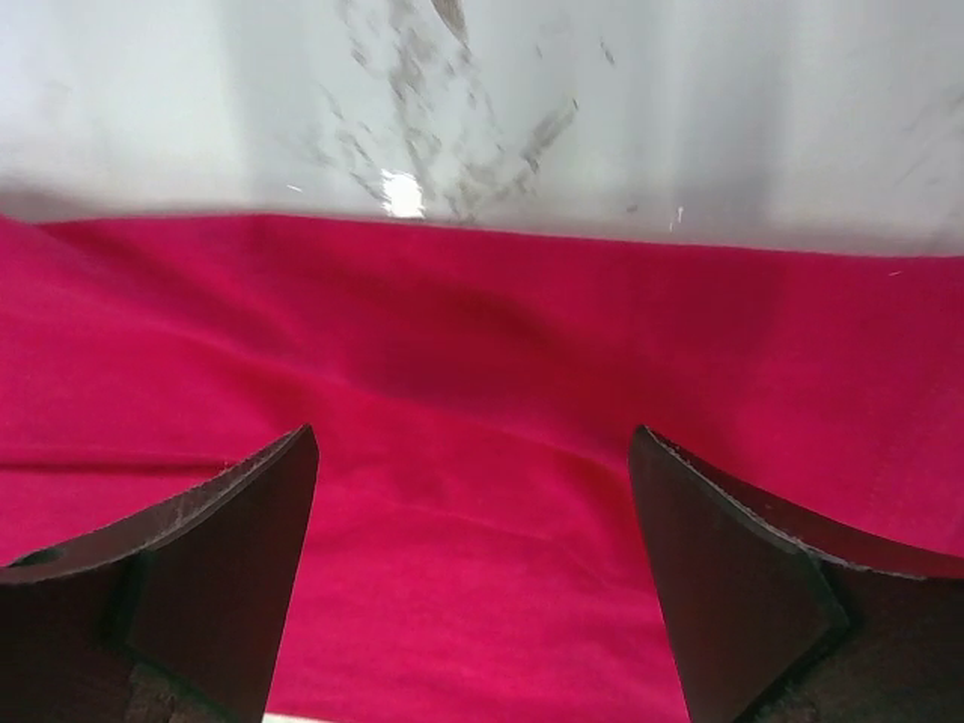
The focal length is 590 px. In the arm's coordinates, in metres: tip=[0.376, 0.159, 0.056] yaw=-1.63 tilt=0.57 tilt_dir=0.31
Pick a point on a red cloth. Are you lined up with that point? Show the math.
Red cloth: pixel (473, 372)
Spot straight below the gripper: (497, 395)
Error right in the picture ≈ -0.007 m
Error up in the picture ≈ 0.007 m
Picture right, in the arm's axes = (cos(yaw), sin(yaw)) = (cos(-1.63), sin(-1.63)) = (-0.059, -0.998)
Picture up, in the arm's axes = (-sin(yaw), cos(yaw)) = (0.998, -0.059)
Move = error right × picture right + error up × picture up = -0.007 × (-0.059, -0.998) + 0.007 × (0.998, -0.059) = (0.007, 0.007) m
Goal = tip + move = (0.376, 0.159) + (0.007, 0.007) = (0.383, 0.166) m
Length of the move = √(0.007² + 0.007²) = 0.010 m
Lined up (within 0.02 m)? 0.010 < 0.02, so yes
